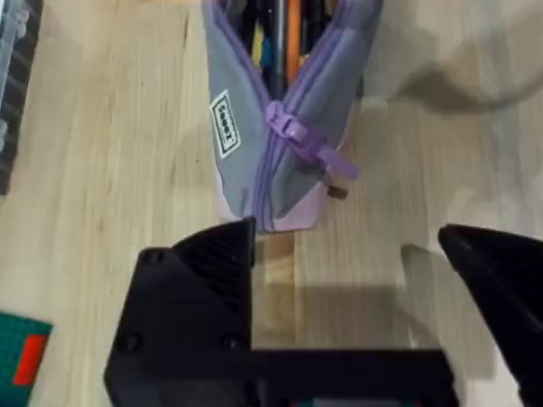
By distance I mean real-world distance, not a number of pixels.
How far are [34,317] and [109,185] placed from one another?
0.111 m

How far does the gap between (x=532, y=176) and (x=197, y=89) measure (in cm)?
25.7

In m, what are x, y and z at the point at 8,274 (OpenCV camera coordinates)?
(-0.202, 0.054, 0.308)

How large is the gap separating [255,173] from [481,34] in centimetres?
22.3

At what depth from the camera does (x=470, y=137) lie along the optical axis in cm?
30.6

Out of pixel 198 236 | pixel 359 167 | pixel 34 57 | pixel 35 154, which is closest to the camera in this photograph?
pixel 198 236

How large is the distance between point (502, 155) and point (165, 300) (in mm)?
265

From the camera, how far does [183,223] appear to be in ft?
1.006

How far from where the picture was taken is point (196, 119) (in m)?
0.330

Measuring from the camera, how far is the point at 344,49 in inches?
9.21

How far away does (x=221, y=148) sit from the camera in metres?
0.267

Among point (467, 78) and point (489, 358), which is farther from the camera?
point (467, 78)

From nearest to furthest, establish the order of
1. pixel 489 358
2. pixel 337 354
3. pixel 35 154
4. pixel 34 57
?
pixel 337 354 → pixel 489 358 → pixel 35 154 → pixel 34 57

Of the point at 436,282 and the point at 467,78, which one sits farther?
the point at 467,78

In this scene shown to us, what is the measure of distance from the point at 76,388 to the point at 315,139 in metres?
0.233

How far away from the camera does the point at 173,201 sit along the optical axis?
31.2 centimetres

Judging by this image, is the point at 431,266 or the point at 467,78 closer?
the point at 431,266

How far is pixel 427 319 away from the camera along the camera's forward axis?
274 millimetres

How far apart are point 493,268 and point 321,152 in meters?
0.104

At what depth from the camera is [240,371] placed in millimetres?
105

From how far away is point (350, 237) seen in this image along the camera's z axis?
29.3 cm

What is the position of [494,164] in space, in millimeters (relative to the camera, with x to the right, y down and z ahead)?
(158, -28, 299)

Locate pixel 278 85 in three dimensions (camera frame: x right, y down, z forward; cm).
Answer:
(0.5, -8.0, 28.1)
